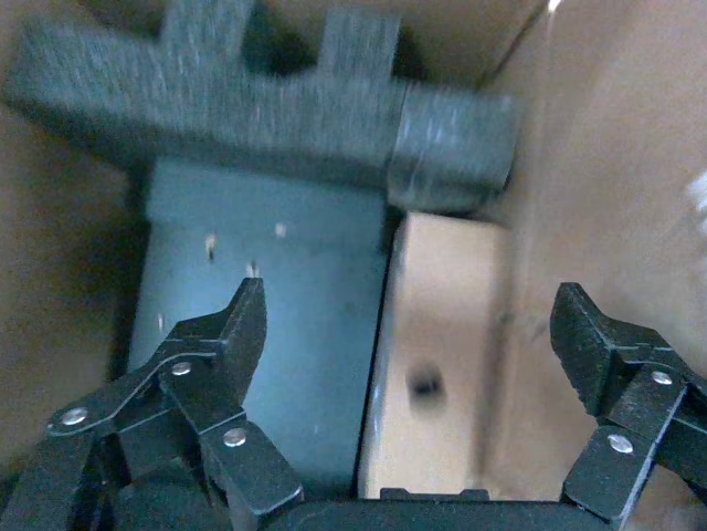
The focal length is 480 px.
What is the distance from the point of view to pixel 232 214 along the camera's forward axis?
1.038 feet

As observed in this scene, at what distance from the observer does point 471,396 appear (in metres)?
0.237

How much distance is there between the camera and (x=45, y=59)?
0.806ft

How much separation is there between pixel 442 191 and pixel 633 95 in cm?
12.1

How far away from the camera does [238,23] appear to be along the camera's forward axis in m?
0.248

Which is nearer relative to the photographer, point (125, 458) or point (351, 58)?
point (125, 458)

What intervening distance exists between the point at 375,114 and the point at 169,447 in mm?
185

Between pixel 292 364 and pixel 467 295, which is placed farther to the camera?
pixel 292 364

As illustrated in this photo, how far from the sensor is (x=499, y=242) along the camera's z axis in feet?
0.785

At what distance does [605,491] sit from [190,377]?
8.0 cm

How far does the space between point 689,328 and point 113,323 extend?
383 mm

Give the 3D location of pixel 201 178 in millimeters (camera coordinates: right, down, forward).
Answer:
(-97, -55, 315)

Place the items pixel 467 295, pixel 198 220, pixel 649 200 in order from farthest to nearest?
1. pixel 198 220
2. pixel 467 295
3. pixel 649 200

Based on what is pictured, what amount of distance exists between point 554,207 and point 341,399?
0.669 feet

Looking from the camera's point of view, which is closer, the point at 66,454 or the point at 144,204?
the point at 66,454

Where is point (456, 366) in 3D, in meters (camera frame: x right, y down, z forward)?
(0.052, 0.051, 0.238)

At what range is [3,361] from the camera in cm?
28.8

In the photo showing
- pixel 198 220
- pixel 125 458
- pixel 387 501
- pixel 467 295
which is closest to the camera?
pixel 387 501

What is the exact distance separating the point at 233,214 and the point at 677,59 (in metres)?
0.250

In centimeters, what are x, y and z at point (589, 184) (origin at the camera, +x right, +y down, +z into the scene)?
(8.9, -3.1, 17.6)

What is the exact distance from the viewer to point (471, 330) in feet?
0.780

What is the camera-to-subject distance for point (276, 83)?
0.801 ft

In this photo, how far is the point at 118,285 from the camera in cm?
38.3
